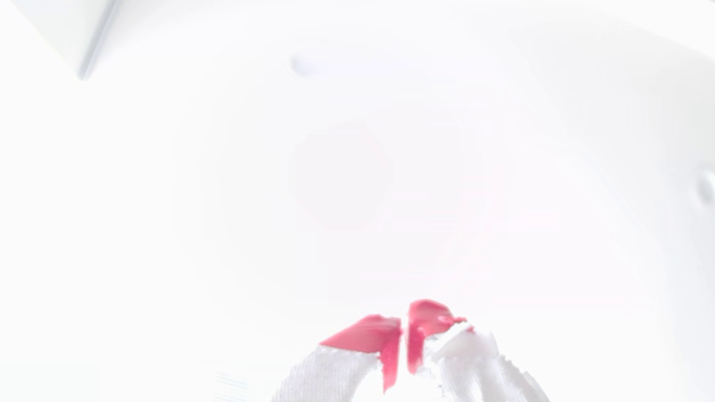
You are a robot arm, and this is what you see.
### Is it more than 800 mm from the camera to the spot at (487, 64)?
No

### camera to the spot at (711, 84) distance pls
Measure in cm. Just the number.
31.2

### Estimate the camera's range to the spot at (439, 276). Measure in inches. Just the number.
11.9

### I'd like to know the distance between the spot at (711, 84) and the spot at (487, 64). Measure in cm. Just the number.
14.3

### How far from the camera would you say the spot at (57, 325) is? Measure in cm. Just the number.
29.2

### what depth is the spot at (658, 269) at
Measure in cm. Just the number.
30.4

